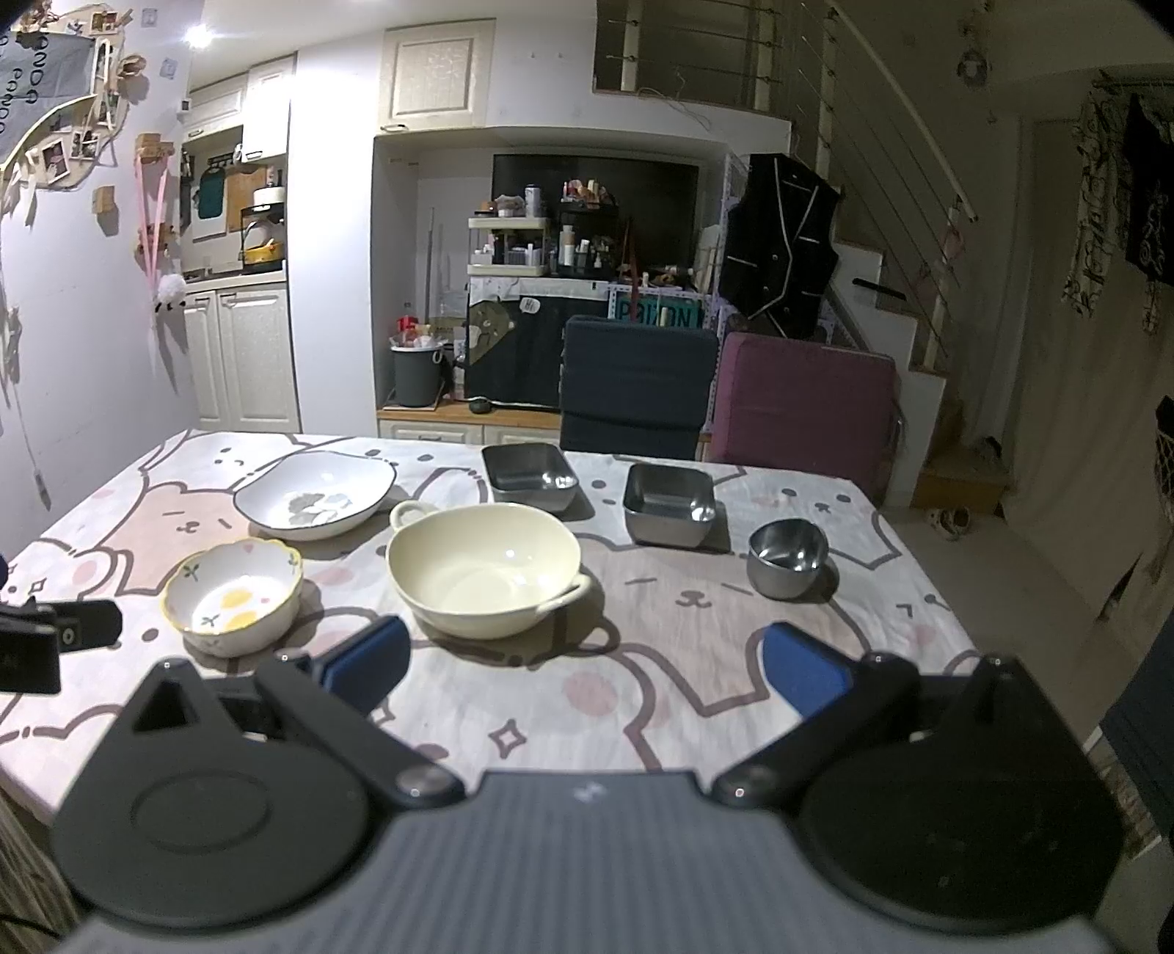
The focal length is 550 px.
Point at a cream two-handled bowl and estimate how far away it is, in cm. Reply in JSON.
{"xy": [486, 571], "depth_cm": 55.6}
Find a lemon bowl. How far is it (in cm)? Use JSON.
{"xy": [230, 597], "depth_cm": 46.0}
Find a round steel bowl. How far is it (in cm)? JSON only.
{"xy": [789, 551], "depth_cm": 60.0}
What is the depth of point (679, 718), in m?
0.40
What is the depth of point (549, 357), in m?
2.33
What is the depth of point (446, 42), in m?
1.57
